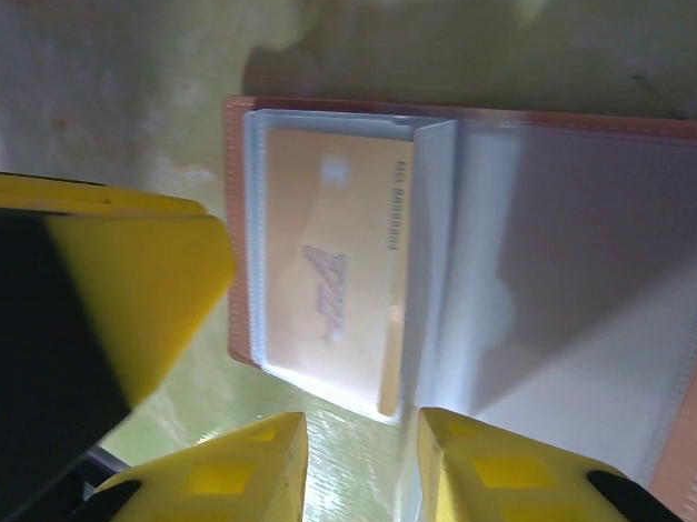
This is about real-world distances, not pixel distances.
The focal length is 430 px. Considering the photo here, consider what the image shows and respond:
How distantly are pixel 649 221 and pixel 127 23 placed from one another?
0.643 ft

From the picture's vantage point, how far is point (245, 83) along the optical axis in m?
0.151

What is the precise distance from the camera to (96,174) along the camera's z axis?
21.2 cm

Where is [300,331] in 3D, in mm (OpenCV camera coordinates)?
(-16, 24, 149)

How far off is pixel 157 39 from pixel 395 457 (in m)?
0.184

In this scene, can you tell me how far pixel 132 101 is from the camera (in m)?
0.184

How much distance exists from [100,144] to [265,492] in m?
0.197

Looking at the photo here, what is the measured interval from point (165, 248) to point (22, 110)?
8.64 inches

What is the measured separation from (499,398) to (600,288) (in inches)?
1.56

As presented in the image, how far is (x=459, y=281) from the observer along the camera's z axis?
11.6 centimetres

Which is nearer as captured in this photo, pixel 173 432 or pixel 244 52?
pixel 244 52

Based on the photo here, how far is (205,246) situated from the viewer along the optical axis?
91mm

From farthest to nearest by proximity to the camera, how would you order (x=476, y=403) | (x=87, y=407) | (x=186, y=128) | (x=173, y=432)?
(x=173, y=432), (x=186, y=128), (x=476, y=403), (x=87, y=407)

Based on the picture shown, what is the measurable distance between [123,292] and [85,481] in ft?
1.043

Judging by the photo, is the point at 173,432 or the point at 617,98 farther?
the point at 173,432

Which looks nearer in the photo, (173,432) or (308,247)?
(308,247)

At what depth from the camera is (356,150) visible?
12.0 centimetres

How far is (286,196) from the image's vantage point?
13.8 centimetres

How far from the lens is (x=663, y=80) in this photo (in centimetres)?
9.3

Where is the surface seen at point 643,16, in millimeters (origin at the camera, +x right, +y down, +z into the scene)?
(64, -53, 92)

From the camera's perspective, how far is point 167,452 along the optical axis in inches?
9.74

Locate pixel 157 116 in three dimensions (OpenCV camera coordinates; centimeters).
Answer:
(-7.9, -6.0, 17.8)

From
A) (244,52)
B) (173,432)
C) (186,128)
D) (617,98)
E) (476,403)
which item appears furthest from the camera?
(173,432)
